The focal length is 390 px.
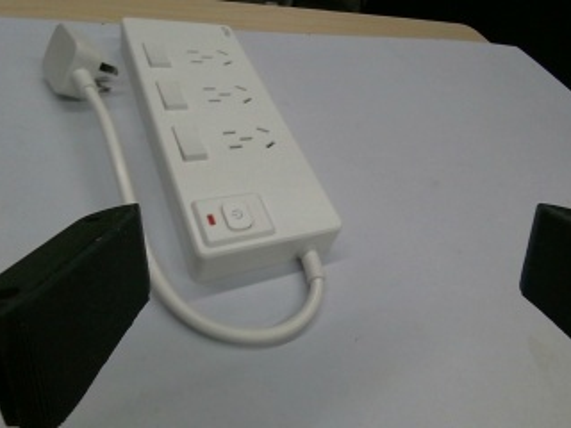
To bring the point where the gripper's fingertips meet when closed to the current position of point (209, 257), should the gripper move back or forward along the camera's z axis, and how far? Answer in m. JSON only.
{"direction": "forward", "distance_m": 0.078}

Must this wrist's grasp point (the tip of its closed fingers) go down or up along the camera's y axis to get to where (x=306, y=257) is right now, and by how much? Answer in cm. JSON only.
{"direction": "down", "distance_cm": 2.3}

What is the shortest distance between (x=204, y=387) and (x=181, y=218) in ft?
0.273

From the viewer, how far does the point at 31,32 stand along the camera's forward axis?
0.957 feet

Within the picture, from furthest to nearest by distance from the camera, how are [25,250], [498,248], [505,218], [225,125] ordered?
1. [505,218]
2. [498,248]
3. [225,125]
4. [25,250]

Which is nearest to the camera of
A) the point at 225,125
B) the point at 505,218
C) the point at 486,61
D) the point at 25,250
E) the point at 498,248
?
the point at 25,250

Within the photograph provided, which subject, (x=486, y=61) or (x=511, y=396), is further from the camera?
(x=486, y=61)

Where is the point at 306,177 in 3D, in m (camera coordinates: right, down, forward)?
(0.013, -0.022, 0.238)

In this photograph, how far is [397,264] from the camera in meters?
0.247

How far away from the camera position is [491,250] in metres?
0.280

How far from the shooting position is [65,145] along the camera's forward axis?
9.31 inches

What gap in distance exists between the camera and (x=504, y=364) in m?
0.222

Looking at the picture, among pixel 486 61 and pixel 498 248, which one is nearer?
pixel 498 248

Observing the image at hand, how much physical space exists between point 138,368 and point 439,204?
0.771ft

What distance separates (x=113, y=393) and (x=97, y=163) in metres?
0.132

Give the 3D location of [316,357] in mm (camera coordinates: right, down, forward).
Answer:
(16, 73, 195)

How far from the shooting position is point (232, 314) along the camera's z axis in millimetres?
197

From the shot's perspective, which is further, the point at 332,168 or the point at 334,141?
the point at 334,141

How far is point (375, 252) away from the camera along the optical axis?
249 millimetres

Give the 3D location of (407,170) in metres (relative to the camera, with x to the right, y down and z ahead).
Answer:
(0.100, -0.036, 0.312)

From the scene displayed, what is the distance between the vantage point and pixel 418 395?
0.197 metres

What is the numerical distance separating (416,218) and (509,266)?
78 millimetres

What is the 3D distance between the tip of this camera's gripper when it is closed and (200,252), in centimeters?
9.7

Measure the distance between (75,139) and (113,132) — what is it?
41mm

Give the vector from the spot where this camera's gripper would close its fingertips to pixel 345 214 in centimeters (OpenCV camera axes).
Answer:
(2.4, -0.1, 15.1)

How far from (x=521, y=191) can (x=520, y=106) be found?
7.26 inches

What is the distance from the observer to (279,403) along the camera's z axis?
177mm
